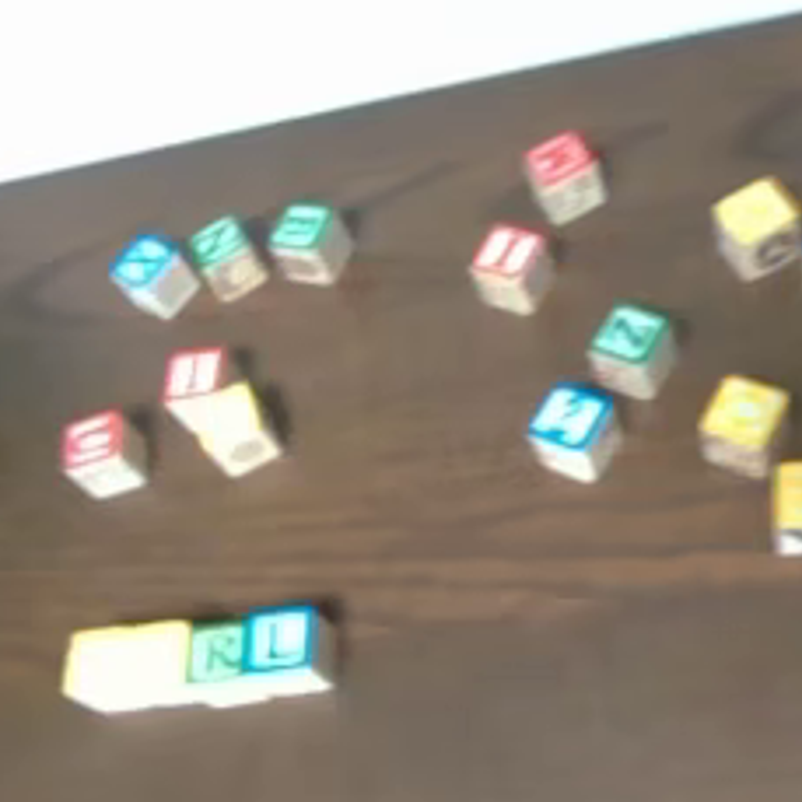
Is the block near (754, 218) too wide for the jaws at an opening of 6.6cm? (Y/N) N.
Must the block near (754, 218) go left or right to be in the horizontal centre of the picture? Left.
